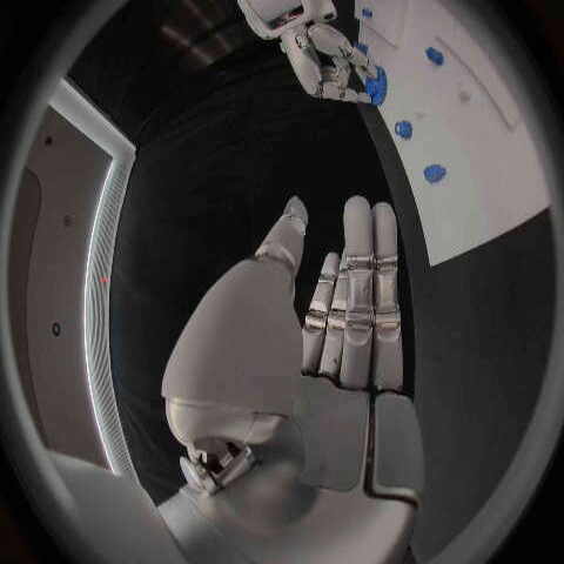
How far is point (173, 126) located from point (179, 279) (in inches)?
47.65

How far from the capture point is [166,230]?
80.8cm

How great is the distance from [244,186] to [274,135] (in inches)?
11.47

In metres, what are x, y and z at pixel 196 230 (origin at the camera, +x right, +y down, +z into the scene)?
(-0.471, -0.220, 0.773)

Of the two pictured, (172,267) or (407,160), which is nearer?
(407,160)

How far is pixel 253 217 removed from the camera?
70.8cm

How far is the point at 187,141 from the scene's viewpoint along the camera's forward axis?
89.6cm

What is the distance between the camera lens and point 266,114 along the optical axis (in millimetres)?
780

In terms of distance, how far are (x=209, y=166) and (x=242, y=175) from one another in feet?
0.873

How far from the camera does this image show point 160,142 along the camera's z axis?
97.7 centimetres

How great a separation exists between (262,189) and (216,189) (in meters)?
0.283

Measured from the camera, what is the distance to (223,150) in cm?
81.4

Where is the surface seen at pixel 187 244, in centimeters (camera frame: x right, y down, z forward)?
(-52.7, -16.1, 77.0)

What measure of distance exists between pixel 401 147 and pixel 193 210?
3.112 feet

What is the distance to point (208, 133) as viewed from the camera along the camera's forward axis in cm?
86.3

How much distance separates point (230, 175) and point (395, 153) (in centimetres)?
80.2

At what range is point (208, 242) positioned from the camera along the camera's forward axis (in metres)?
0.751

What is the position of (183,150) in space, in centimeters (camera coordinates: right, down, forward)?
(-73.6, -76.9, 88.9)

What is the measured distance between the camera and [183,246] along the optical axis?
772mm
